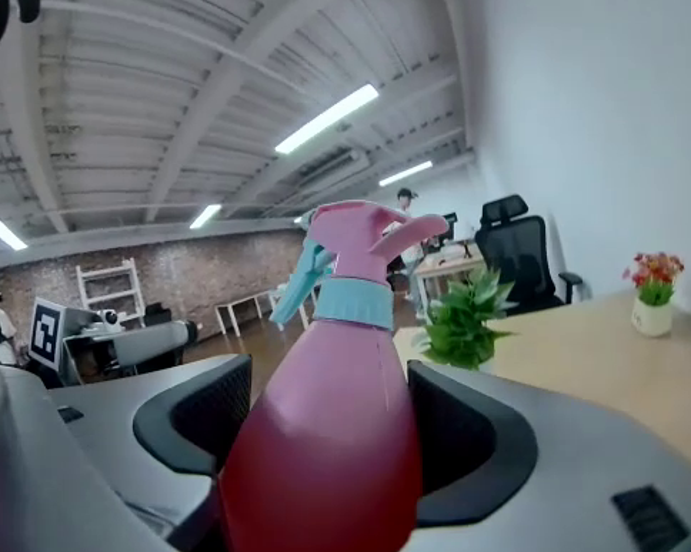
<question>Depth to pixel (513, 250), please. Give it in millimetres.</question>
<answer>about 1951 millimetres</answer>
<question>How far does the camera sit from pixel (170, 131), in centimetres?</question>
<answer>about 261.3 centimetres</answer>
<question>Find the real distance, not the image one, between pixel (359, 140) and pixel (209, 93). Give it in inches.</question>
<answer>about 167.7 inches</answer>
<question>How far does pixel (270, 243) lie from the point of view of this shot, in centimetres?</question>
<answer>about 964.2 centimetres</answer>
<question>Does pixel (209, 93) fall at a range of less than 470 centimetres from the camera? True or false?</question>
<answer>true</answer>
